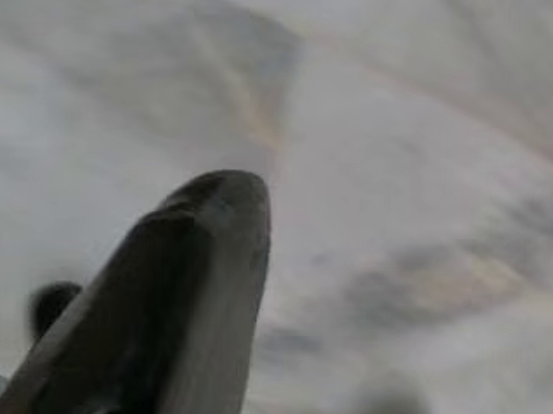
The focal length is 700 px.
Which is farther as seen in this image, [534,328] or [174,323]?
[534,328]

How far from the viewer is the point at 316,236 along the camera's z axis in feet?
2.23

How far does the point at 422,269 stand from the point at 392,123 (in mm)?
144

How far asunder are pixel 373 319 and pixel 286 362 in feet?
0.30

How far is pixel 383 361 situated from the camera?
0.66 meters

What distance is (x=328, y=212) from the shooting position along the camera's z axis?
681 millimetres

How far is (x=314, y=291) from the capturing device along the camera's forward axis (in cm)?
67.5

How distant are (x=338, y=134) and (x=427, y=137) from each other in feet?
0.28

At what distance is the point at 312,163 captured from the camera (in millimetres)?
689

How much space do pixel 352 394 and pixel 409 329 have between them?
0.08 meters

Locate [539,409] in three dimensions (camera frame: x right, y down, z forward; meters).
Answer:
(0.244, 0.189, 0.632)

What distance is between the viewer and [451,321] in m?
0.65

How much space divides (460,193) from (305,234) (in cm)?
15.4

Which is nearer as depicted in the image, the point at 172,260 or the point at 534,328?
the point at 172,260

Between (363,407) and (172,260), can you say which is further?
(363,407)

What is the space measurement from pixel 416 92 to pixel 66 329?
0.65m

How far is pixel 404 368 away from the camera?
0.65m

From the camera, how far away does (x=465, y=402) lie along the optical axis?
0.64 meters

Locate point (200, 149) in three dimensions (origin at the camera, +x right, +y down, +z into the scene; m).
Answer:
(-0.075, -0.057, 0.716)

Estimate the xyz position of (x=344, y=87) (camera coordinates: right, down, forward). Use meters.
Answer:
(0.067, -0.118, 0.693)

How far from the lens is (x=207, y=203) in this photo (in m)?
0.08
